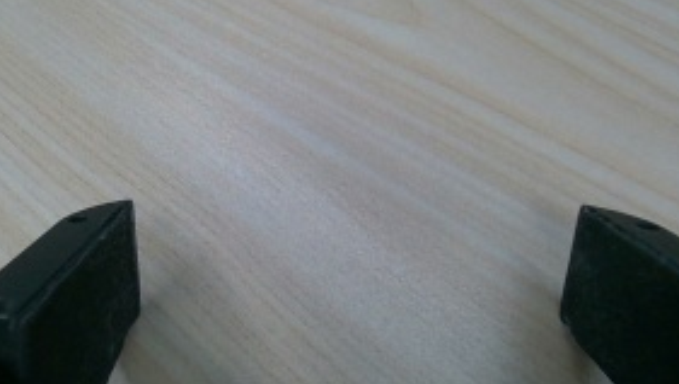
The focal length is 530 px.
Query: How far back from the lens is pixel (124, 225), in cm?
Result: 7.9 centimeters.
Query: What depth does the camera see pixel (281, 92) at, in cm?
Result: 12.5 centimeters.
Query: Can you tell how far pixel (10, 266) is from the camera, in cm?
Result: 6.3 centimeters.
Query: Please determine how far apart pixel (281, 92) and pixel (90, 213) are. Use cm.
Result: 6.0 centimeters.
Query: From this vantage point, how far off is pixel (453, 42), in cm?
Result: 13.6 centimeters.
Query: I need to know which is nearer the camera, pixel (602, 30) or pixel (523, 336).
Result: Pixel (523, 336).
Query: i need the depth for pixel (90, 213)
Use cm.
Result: 7.8 centimeters.
